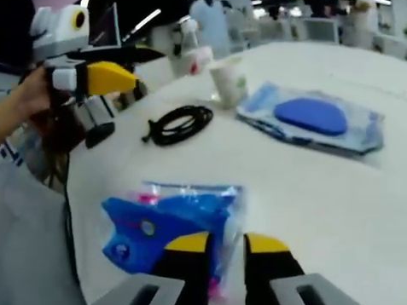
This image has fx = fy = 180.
What distance separates the blue toy packet seen at (161, 227) from the camera in centimetres? Format: JSON

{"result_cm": 14.5}

Which of the spot at (195, 32) and the spot at (235, 284) is at the greater distance from the camera? Format: JSON

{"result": "spot at (195, 32)"}

Distance between the spot at (195, 32) and the blue toy packet seen at (161, 227) please
[centimetres] Format: JSON

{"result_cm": 34.1}

Identify whichever of the spot at (121, 204) and the spot at (92, 198) lies farther from the camera. Format: JSON

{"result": "spot at (92, 198)"}

